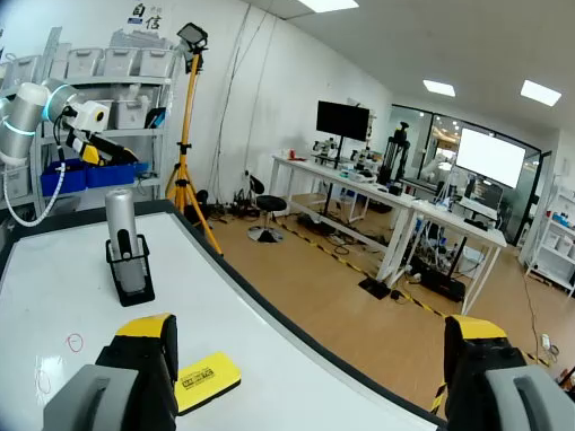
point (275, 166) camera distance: 99.8 inches.
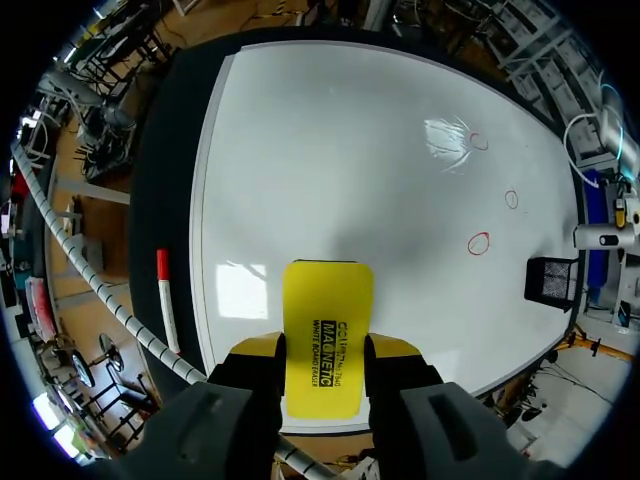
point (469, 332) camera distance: 8.9 inches.
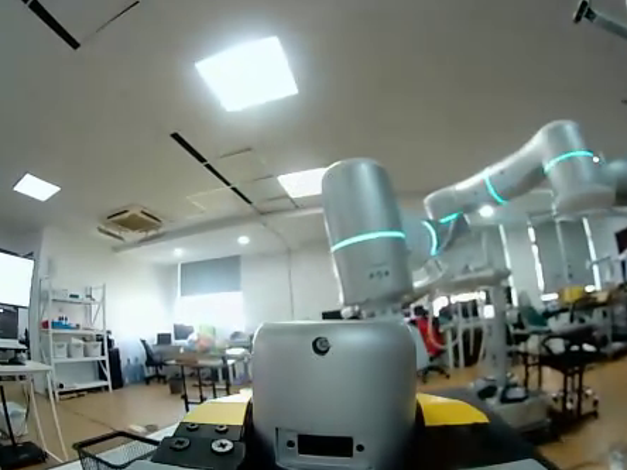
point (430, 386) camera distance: 125.5 inches.
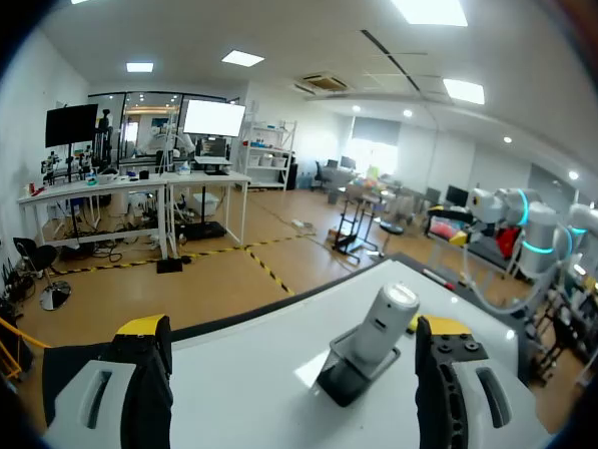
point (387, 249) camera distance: 114.7 inches.
